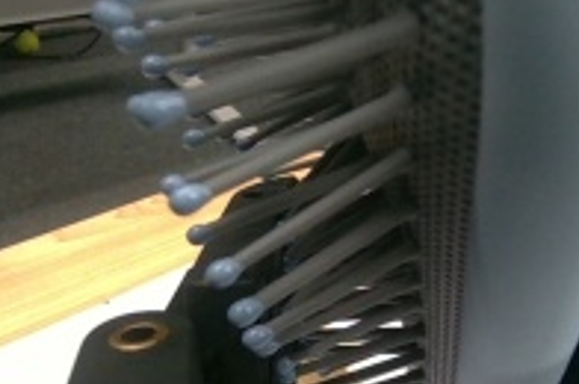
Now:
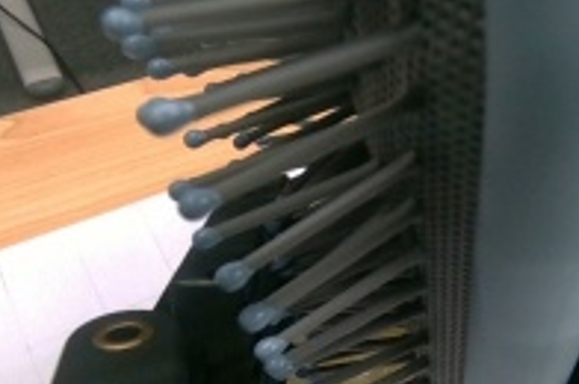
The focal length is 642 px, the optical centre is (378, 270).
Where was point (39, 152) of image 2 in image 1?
out of view
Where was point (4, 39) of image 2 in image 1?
out of view
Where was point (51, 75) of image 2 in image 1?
out of view
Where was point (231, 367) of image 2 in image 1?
on the gripper
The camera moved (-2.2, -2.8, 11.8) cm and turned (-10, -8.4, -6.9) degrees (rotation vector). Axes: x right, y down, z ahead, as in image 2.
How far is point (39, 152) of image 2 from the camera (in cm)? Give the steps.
In image 1: out of view, so can't triangulate
Depth ≈ 31.7 cm
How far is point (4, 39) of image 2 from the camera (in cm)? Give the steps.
In image 1: out of view, so can't triangulate
Depth ≈ 128.5 cm
